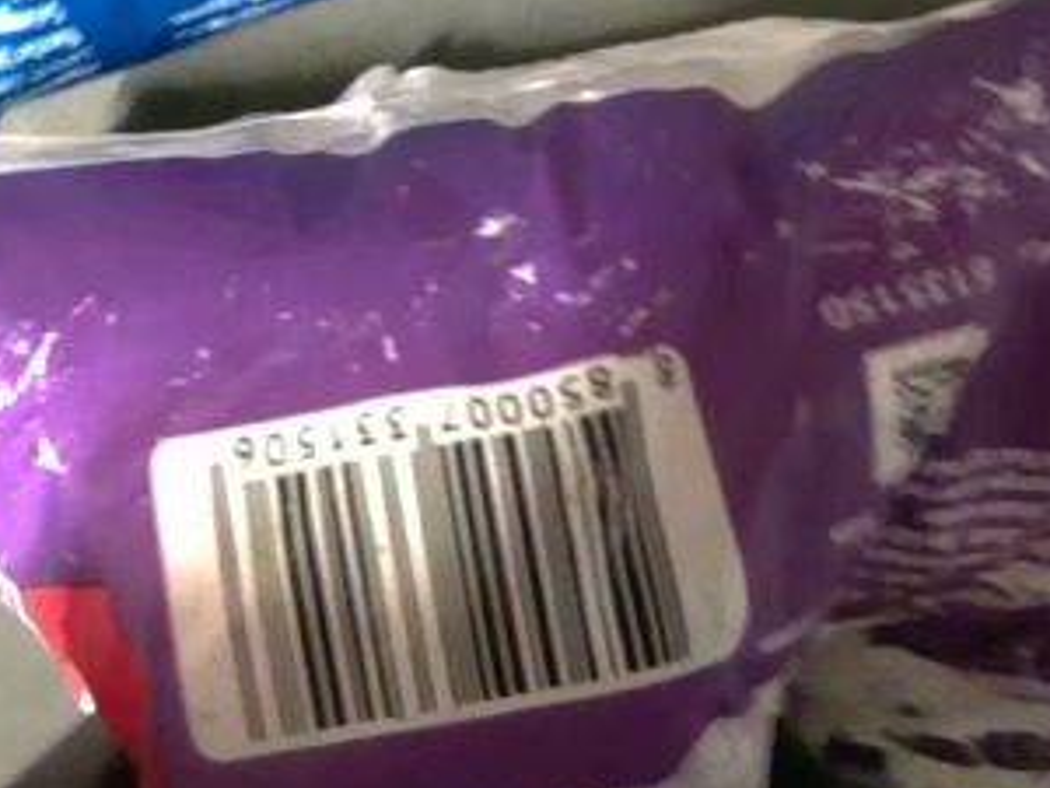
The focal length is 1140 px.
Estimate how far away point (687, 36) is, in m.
0.110
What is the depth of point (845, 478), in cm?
6.8
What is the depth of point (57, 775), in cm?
7.6
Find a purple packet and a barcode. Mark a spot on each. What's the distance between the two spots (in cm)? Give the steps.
Purple packet: at (880, 376), depth ~ 6.9 cm
Barcode: at (453, 551), depth ~ 6.4 cm
Offset in the image plane ~ 2.8 cm
Depth offset = 6.9 - 6.4 = 0.5 cm
Straight-line distance = sqrt(offset in the image plane**2 + depth offset**2) = sqrt(2.8**2 + 0.5**2) = 2.8 cm
